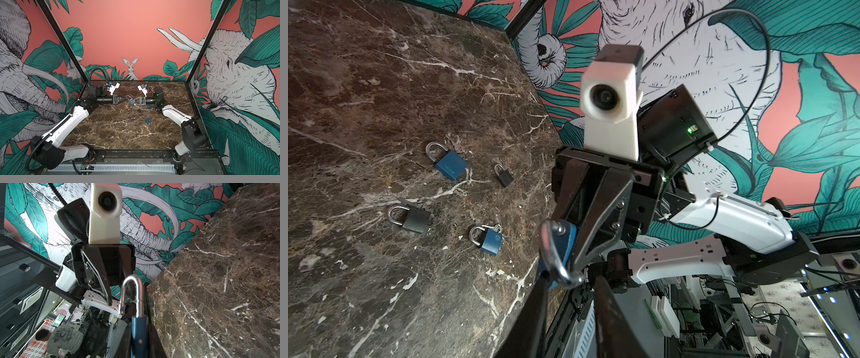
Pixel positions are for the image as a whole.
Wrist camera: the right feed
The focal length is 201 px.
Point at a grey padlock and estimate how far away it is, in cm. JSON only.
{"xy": [412, 217], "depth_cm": 29.7}
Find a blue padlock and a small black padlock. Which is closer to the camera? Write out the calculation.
Blue padlock: pixel (451, 164), depth ≈ 36.4 cm
Small black padlock: pixel (503, 177), depth ≈ 45.6 cm
Comparison: 36.4 < 45.6
Closer: blue padlock
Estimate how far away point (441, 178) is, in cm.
35.9
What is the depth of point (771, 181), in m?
0.578
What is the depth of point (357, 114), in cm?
29.7
